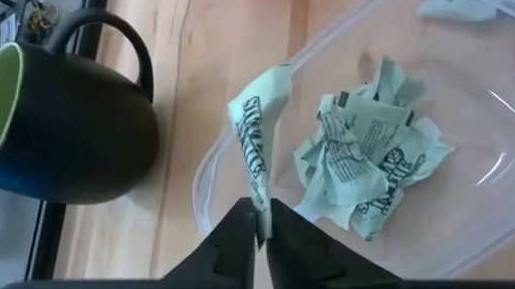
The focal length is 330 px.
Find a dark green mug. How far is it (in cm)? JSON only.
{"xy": [60, 133], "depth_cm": 18.4}
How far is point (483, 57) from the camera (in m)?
0.142
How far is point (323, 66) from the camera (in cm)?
18.7
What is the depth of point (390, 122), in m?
0.142
